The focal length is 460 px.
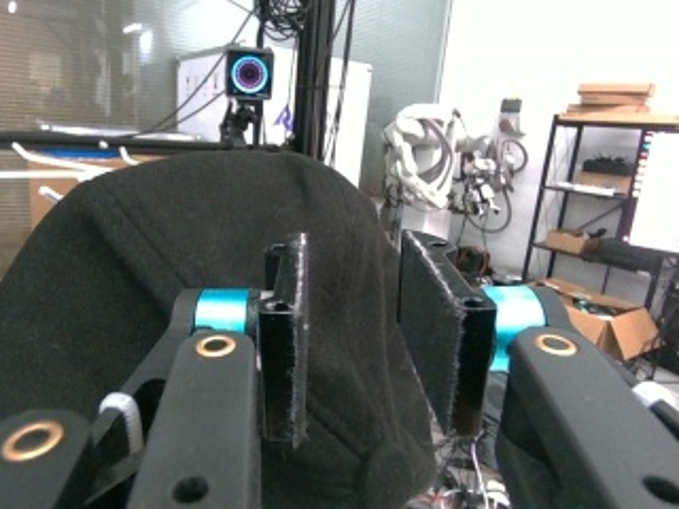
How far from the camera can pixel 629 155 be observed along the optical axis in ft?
8.826

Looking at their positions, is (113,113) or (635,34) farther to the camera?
(635,34)

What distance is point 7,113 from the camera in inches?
76.96

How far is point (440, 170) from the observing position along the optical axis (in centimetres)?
288.3

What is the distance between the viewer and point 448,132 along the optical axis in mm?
2927

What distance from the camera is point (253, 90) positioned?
118.7 cm

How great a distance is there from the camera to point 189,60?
88.70 inches

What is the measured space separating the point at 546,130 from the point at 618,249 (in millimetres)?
870

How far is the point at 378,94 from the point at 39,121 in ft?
6.523

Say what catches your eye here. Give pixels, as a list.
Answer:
- cap [124,295]

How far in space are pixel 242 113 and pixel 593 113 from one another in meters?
2.190

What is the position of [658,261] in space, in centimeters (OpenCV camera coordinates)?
(164.5, 3.8, 249.0)

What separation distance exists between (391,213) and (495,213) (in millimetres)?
673

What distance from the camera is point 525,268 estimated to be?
3.108 metres

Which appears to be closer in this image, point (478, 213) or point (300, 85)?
point (300, 85)

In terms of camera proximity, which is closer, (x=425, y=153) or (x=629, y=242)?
(x=629, y=242)

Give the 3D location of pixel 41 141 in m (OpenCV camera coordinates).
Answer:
(-0.730, -0.278, 1.074)

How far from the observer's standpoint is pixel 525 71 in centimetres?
305.9
